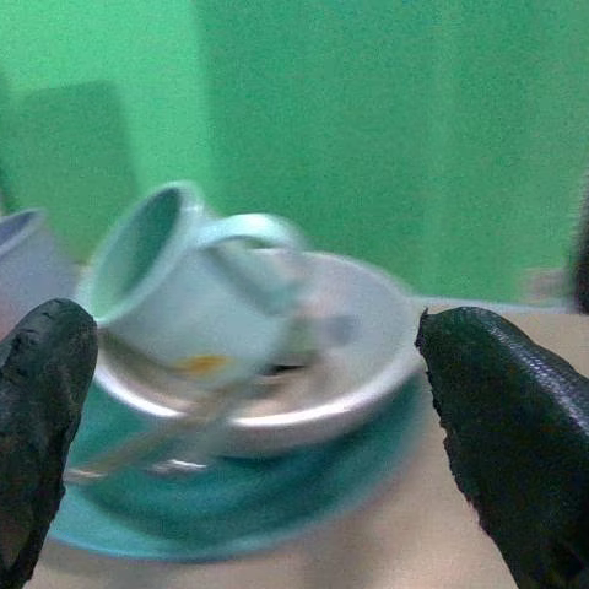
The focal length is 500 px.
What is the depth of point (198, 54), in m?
0.367
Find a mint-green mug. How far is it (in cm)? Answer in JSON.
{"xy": [178, 285], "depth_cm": 20.7}
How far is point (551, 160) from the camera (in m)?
0.284
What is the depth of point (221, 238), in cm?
20.7
